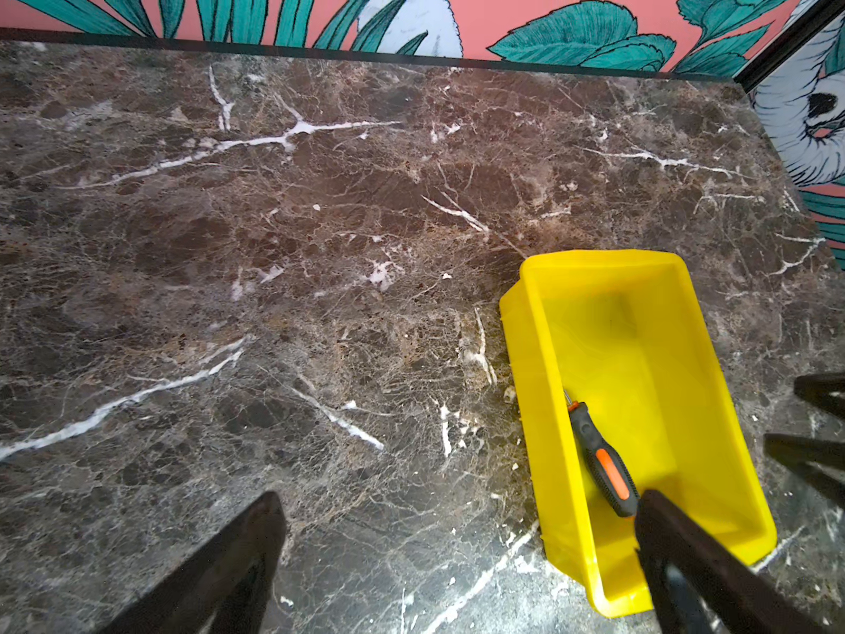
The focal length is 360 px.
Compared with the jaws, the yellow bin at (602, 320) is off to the right.
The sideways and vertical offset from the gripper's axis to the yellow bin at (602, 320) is 16.2 centimetres to the right and 9.9 centimetres down.
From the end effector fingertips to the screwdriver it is 26.1 centimetres.
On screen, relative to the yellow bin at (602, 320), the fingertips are lower.
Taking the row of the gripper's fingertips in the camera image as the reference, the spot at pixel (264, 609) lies below it.
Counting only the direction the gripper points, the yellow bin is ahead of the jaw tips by 27.9 centimetres.
